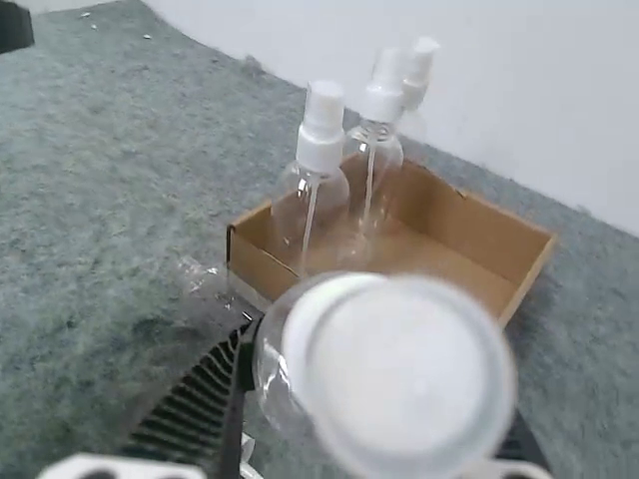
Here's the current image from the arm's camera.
How far is the point at x=581, y=261 located from the point at x=110, y=367 in m?

0.338

Is the point at x=419, y=460 farther from the camera than the point at x=498, y=223, or is it the other way around?

point at x=498, y=223

How much more distant than the point at x=110, y=367 is the point at x=76, y=218 in m?

0.098

